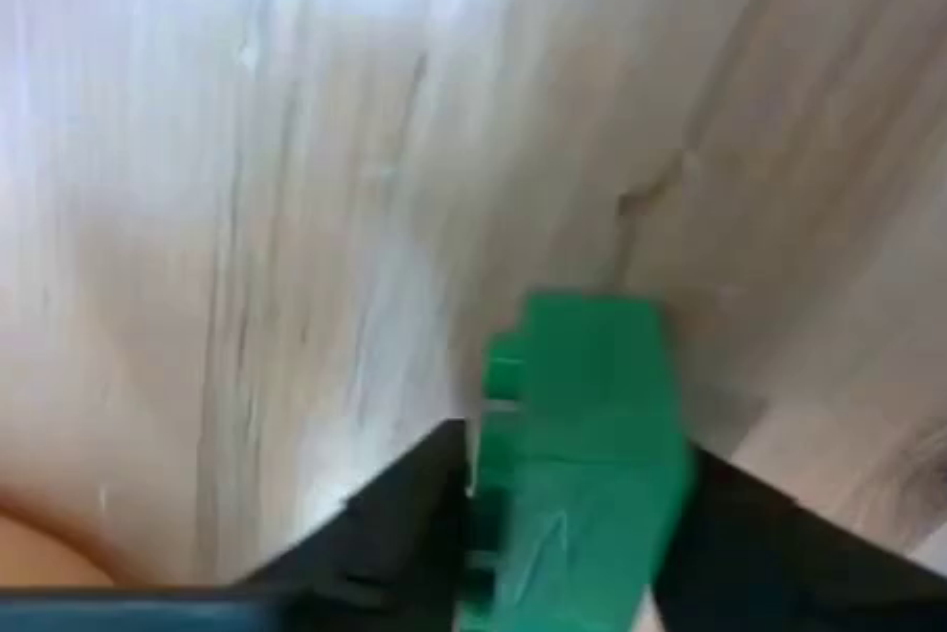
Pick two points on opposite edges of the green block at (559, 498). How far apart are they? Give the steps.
True span ≈ 2.4 cm
Endpoints: (474, 492), (680, 508)
Apparent span = sqrt((680 - 474)^2 + (508 - 492)^2) = 207 px
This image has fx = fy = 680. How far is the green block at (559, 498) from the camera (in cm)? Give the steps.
Depth = focal length * true span / apparent span = 680 * 2.4 / 207 = 7.9 cm
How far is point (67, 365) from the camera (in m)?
0.109
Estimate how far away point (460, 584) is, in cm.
8.8
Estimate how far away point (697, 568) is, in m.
0.078
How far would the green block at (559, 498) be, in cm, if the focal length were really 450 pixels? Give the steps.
Depth = focal length * true span / apparent span = 450 * 2.4 / 207 = 5.2 cm
